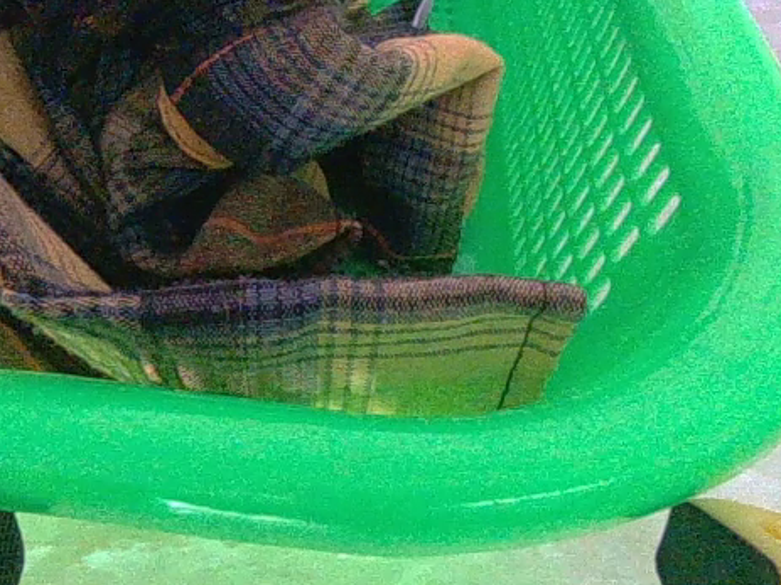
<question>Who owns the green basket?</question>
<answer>Can't tell from the photo.</answer>
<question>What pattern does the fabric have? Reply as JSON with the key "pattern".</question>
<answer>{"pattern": "plaid"}</answer>
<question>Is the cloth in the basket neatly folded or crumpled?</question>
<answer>Mostly crumpled.</answer>
